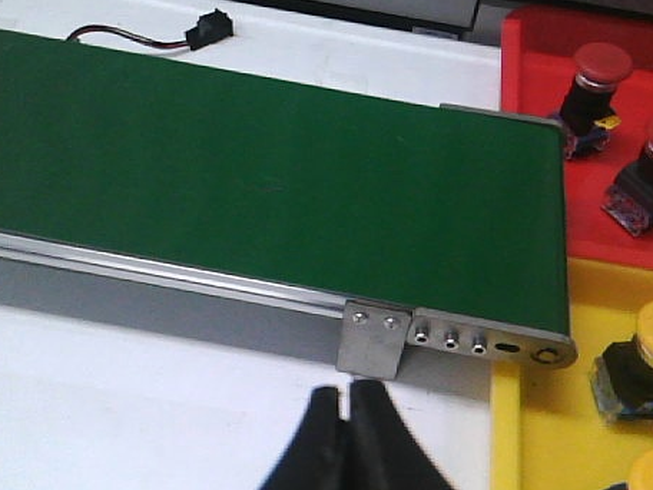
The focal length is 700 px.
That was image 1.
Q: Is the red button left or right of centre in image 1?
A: right
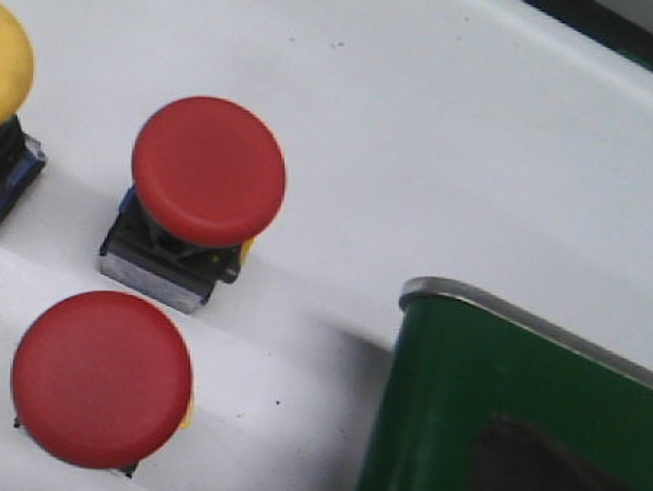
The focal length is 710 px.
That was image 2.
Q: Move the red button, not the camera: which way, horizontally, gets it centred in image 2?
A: right
